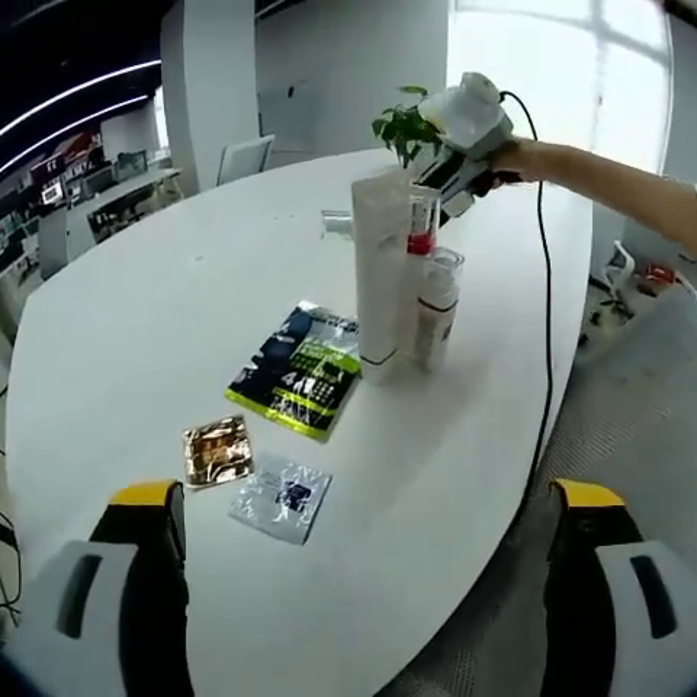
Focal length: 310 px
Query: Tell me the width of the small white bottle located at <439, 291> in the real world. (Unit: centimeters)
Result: 3 cm.
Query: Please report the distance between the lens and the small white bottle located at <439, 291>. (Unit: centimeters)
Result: 24 cm.
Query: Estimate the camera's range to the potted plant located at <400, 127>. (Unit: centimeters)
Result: 83 cm.
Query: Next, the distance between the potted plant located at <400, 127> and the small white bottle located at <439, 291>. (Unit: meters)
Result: 0.91 m.
